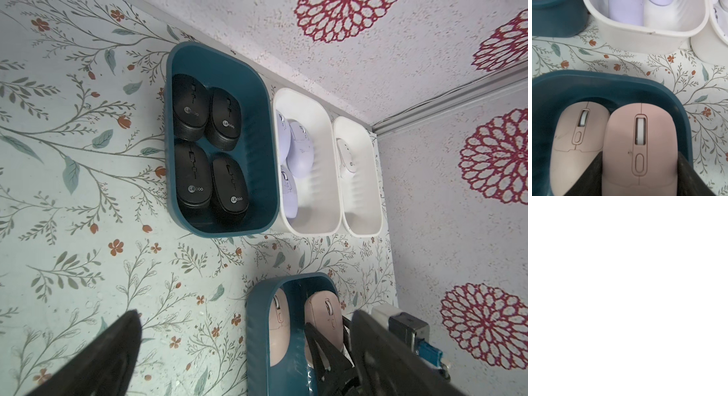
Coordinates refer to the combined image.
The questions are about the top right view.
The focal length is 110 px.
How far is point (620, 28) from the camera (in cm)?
12.3
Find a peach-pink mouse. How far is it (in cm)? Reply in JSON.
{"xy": [640, 153], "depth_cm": 8.1}
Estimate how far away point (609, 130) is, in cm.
9.1
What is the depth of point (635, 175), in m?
0.075
